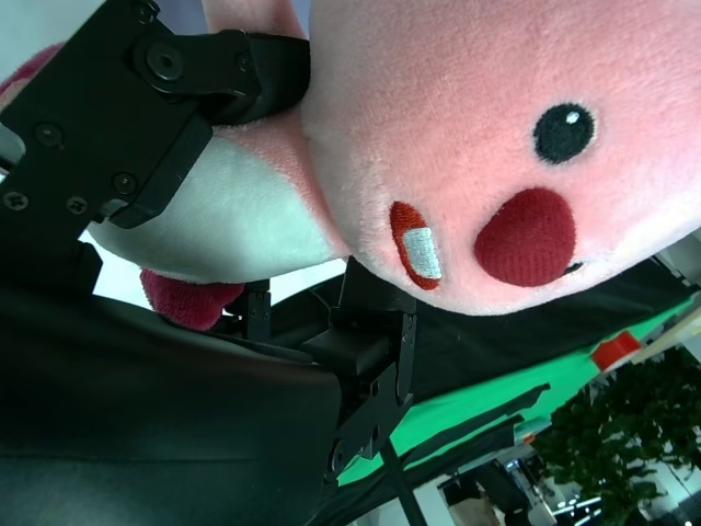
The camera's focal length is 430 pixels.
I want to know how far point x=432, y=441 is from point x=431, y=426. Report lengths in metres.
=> Straight line: 0.117 metres.
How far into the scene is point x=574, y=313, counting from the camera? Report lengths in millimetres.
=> Maybe 809 millimetres.
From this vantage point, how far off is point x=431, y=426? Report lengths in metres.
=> I'd estimate 0.782 metres.
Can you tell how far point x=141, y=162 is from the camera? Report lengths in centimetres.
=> I'd say 7.0 centimetres.
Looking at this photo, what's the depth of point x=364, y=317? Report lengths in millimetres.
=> Somewhere near 135 millimetres.
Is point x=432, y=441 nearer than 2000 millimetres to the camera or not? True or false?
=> True.
